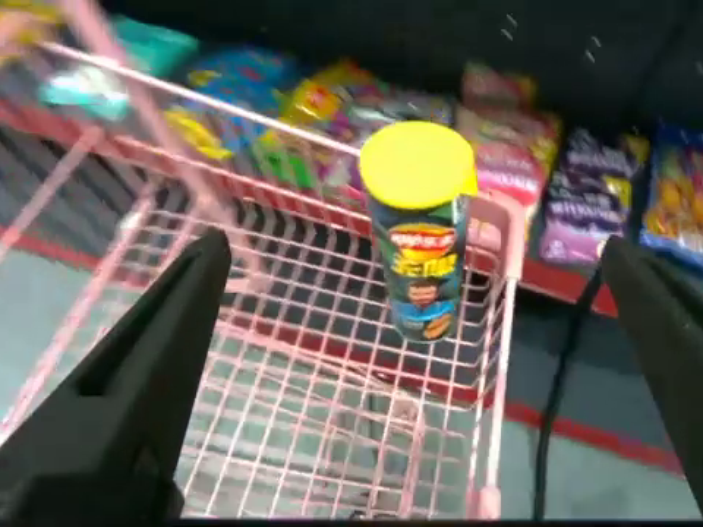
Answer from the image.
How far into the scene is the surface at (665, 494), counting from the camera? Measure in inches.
34.8 in
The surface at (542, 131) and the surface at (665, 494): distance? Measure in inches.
29.6 in
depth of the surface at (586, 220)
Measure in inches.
24.8 in
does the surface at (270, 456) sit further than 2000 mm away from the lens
nope
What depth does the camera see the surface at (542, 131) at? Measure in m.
0.709 m
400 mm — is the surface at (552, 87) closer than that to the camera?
nope
